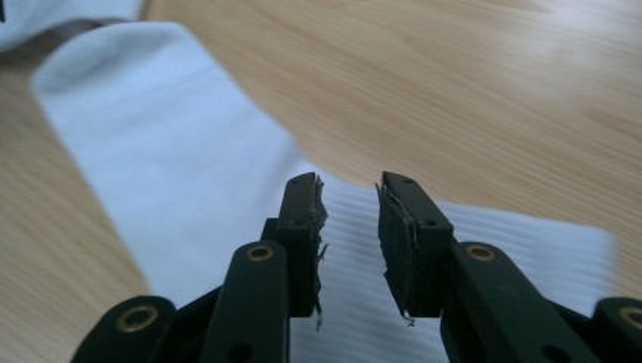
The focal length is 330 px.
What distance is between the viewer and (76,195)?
0.151 meters

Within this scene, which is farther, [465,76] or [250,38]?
[250,38]

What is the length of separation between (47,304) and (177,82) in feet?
0.378

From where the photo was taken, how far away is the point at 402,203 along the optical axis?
0.085 meters

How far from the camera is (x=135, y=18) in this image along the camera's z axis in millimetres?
184

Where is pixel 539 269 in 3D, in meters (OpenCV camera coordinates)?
(0.082, 0.033, 0.123)

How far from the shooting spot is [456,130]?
14.8cm

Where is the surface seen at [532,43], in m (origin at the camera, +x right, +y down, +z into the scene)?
(0.106, -0.069, 0.164)

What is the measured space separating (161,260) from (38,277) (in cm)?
5.3

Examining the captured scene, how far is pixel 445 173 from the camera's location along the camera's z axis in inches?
5.52

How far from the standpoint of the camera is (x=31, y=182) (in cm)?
15.6

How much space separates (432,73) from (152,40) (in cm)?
14.9

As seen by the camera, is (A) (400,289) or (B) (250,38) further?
(B) (250,38)

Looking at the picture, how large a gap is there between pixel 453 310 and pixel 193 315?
52mm

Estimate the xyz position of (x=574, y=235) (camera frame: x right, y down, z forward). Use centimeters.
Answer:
(9.8, 2.1, 12.6)

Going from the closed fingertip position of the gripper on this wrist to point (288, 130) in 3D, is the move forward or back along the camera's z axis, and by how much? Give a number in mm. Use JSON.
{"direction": "forward", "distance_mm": 42}

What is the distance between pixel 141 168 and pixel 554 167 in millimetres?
183

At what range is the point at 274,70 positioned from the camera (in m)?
0.170

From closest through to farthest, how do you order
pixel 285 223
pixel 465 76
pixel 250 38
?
pixel 285 223
pixel 465 76
pixel 250 38

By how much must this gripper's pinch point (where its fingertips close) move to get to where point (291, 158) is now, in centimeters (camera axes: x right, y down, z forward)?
(-2.2, -1.7, 3.7)

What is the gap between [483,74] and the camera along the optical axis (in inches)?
6.24

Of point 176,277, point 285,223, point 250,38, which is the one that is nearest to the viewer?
point 285,223

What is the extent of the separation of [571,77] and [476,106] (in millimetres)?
49

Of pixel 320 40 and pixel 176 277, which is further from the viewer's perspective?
pixel 320 40

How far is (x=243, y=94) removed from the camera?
0.166m

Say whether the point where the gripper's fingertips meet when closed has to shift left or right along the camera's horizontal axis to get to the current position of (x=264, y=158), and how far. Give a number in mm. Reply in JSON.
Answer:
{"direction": "left", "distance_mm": 34}

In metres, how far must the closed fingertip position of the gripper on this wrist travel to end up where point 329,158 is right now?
0.039
